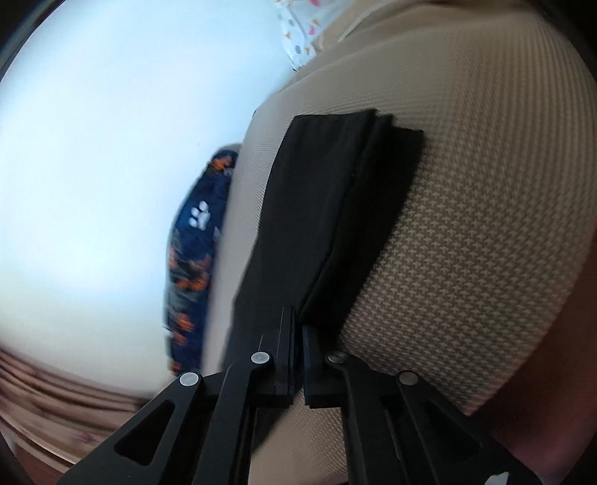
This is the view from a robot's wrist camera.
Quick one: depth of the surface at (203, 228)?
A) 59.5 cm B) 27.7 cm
A) 59.5 cm
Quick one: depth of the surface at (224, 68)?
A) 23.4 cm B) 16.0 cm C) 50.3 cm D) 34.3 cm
C) 50.3 cm
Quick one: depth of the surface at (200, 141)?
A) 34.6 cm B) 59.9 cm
B) 59.9 cm
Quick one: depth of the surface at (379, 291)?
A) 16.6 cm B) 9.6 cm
B) 9.6 cm
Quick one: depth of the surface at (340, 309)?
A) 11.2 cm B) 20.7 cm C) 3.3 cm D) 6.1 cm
A) 11.2 cm
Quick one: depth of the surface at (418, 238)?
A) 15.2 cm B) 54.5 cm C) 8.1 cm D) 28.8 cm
C) 8.1 cm
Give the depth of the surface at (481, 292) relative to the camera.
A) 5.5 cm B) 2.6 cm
A) 5.5 cm
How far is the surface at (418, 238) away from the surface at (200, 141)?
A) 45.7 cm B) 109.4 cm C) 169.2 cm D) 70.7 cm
D) 70.7 cm
